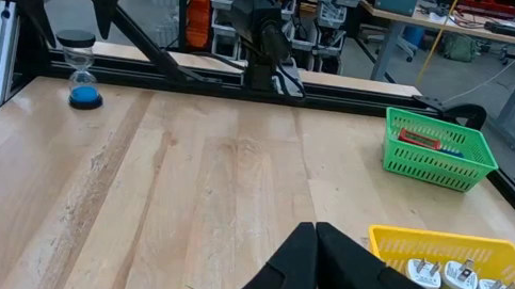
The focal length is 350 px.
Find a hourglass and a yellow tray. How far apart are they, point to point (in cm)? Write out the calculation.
Hourglass: pixel (76, 39), depth ≈ 44.6 cm
Yellow tray: pixel (400, 244), depth ≈ 33.2 cm
Offset in the image plane ≈ 45.2 cm
Depth offset = 44.6 - 33.2 = 11.4 cm
Distance = sqrt(offset in the image plane^2 + depth offset^2) = sqrt(45.2^2 + 11.4^2) = 46.6 cm
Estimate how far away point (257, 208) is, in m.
0.40
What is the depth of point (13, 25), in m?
0.48
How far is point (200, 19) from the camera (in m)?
2.41
